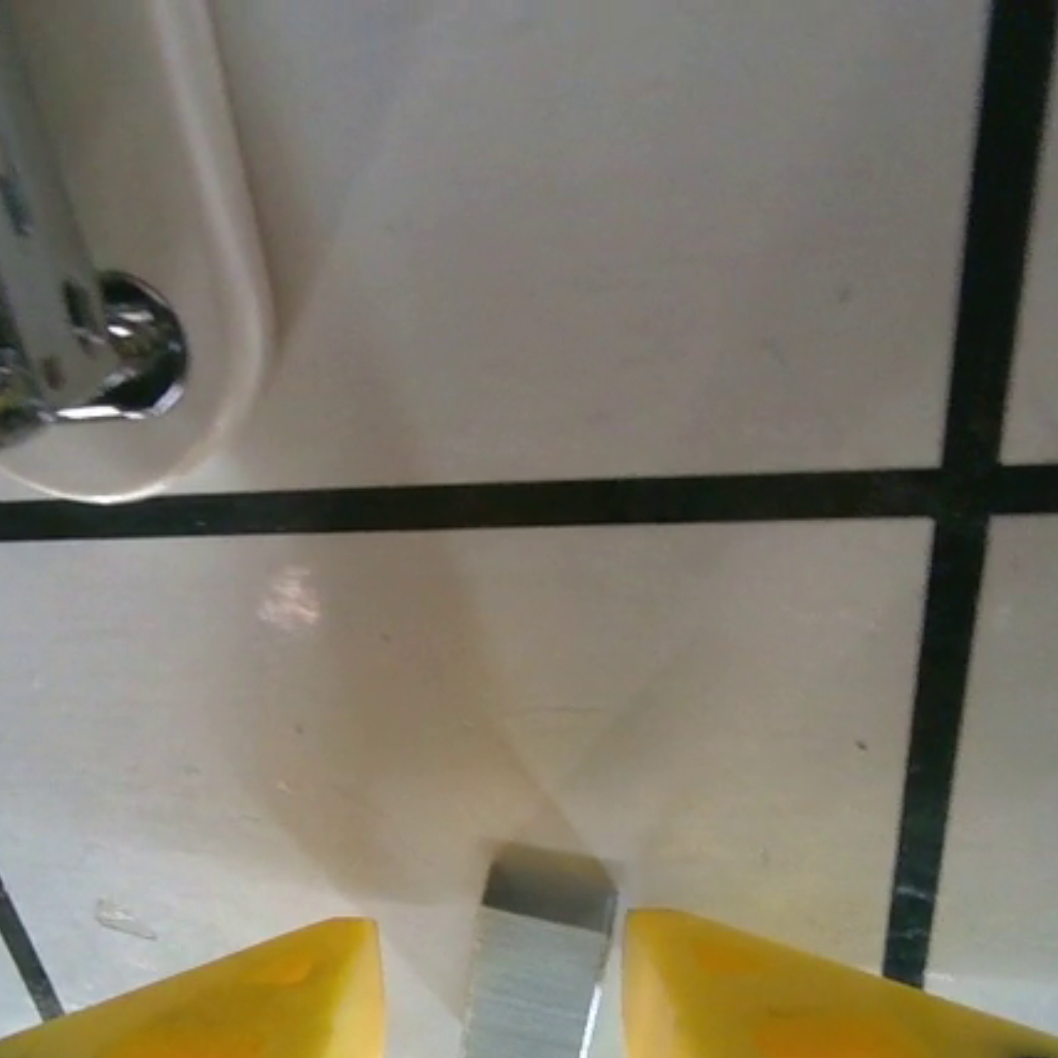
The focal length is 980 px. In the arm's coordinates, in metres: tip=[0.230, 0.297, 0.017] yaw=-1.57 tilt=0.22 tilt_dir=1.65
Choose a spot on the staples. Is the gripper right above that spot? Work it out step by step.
Staples: pixel (541, 972)
Going straight down, the gripper lands at: (503, 950)
Error right in the picture ≈ 0.004 m
Error up in the picture ≈ -0.003 m
Picture right, in the arm's axes = (cos(yaw), sin(yaw)) = (cos(-1.57), sin(-1.57)) = (0.001, -1.000)
Picture up, in the arm's axes = (-sin(yaw), cos(yaw)) = (1.000, 0.001)
Move = error right * picture right + error up * picture up = 0.004 * (0.001, -1.000) + (-0.003) * (1.000, 0.001) = (-0.003, -0.004) m
New position = tip + move = (0.230, 0.297) + (-0.003, -0.004) = (0.227, 0.293) m
Distance to move = sqrt((-0.003)^2 + (-0.004)^2) = 0.005 m
Lined up (within 0.02 m)? 0.005 < 0.02, so yes
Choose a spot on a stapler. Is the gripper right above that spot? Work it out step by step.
Stapler: pixel (58, 249)
Going straight down, the gripper lands at: (503, 950)
Error right in the picture ≈ -0.024 m
Error up in the picture ≈ 0.066 m
Picture right, in the arm's axes = (cos(yaw), sin(yaw)) = (cos(-1.57), sin(-1.57)) = (0.001, -1.000)
Picture up, in the arm's axes = (-sin(yaw), cos(yaw)) = (1.000, 0.001)
Move = error right * picture right + error up * picture up = -0.024 * (0.001, -1.000) + 0.066 * (1.000, 0.001) = (0.066, 0.024) m
New position = tip + move = (0.230, 0.297) + (0.066, 0.024) = (0.296, 0.321) m
Distance to move = sqrt(0.066^2 + 0.024^2) = 0.070 m
Lined up (within 0.02 m)? 0.070 >= 0.02, so no
